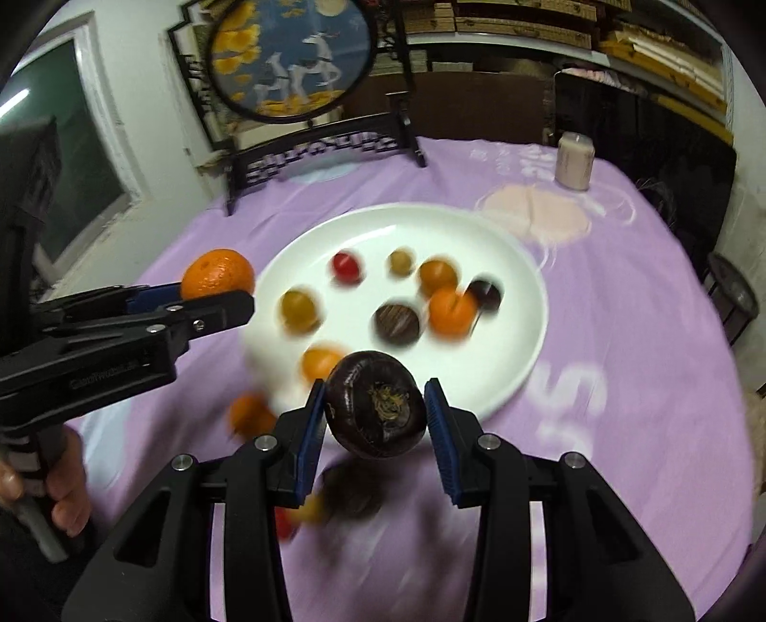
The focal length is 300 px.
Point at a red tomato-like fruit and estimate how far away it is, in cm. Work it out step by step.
Location: (347, 268)
Edge pixels: (346, 251), (346, 284)
Span in pixels = 284 − 251 = 33 px
Physical span ≈ 3.1 cm
Distance from the camera = focal length × physical span ÷ span in pixels = 300 × 3.1 ÷ 33 = 28.2 cm
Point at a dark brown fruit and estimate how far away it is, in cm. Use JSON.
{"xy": [373, 406], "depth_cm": 10.5}
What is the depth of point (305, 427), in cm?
8.8
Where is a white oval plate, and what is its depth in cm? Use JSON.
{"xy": [479, 370], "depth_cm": 20.3}
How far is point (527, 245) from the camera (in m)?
0.297
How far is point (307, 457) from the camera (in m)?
0.077
